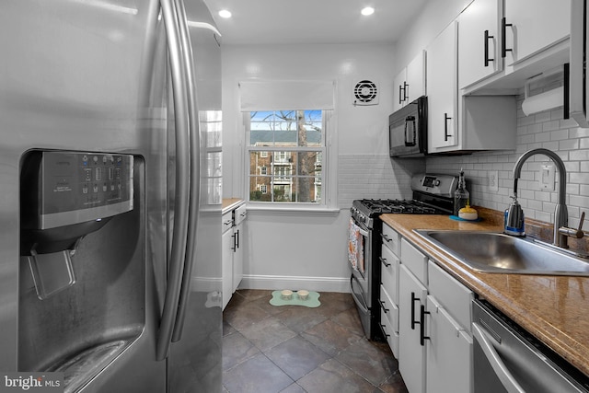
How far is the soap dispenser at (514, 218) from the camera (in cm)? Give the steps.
Edge pixels: (514, 194), (514, 235)
Physical span ≈ 20.7 cm
Span in the image = 235 - 194 = 41 px
Focal length ≈ 320 px
Depth = focal length · physical span / span in the image = 320 · 20.7 / 41 = 161.6 cm
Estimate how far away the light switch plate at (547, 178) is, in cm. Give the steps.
Edge pixels: (547, 164), (547, 191)
Physical span ≈ 13.8 cm
Span in the image = 191 - 164 = 27 px
Depth = focal length · physical span / span in the image = 320 · 13.8 / 27 = 163.6 cm
